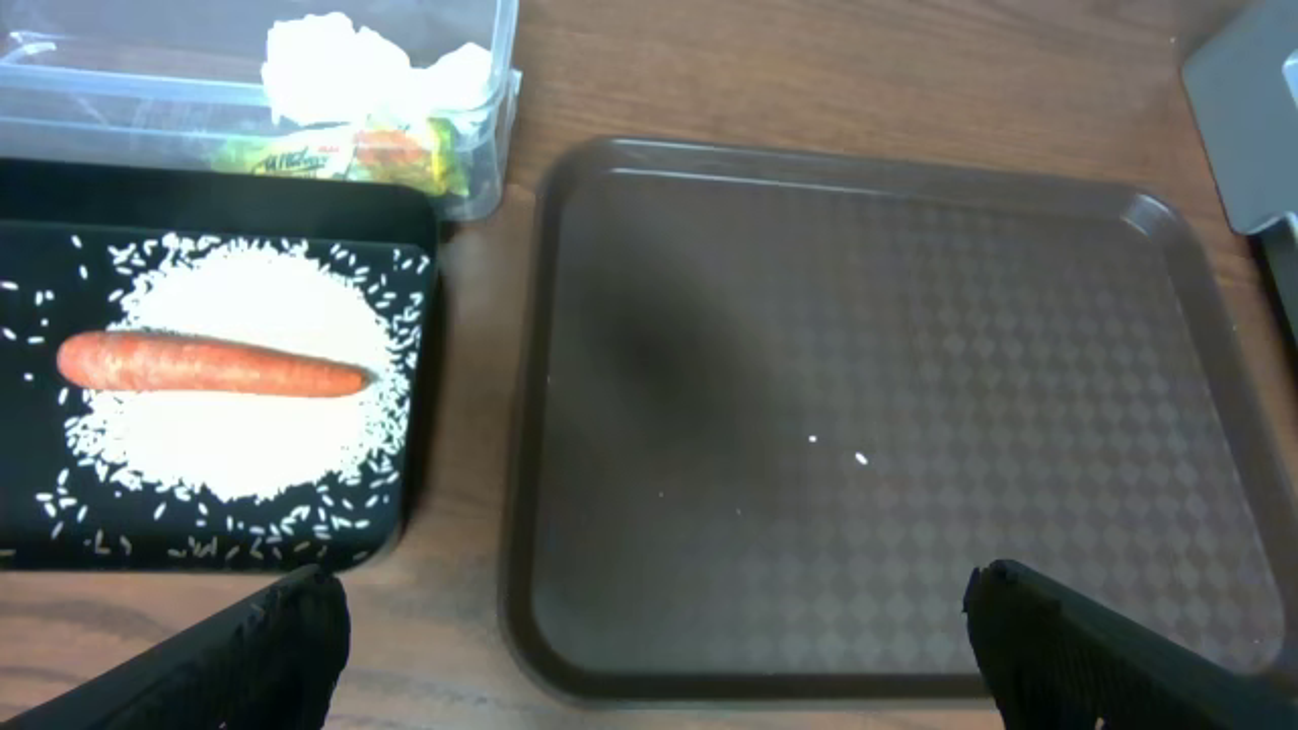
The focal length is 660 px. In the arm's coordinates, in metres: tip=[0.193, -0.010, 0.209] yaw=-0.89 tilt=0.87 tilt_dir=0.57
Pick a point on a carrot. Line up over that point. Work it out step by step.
Carrot: at (110, 361)
Going straight down, the gripper lands at: (587, 634)
Gap right in the image: about -0.221 m
Gap up in the image: about 0.111 m
Image right, in the arm's axes = (cos(yaw), sin(yaw)) = (cos(-0.89), sin(-0.89)) = (0.629, -0.777)
Image up, in the arm's axes = (-sin(yaw), cos(yaw)) = (0.777, 0.629)
Move = gap right * image right + gap up * image up = -0.221 * (0.629, -0.777) + 0.111 * (0.777, 0.629) = (-0.053, 0.242) m
New position = tip + move = (0.193, -0.010) + (-0.053, 0.242) = (0.140, 0.232) m
Length of the move = sqrt((-0.053)^2 + 0.242^2) = 0.248 m
Already lined up (within 0.02 m)? 0.248 >= 0.02, so no
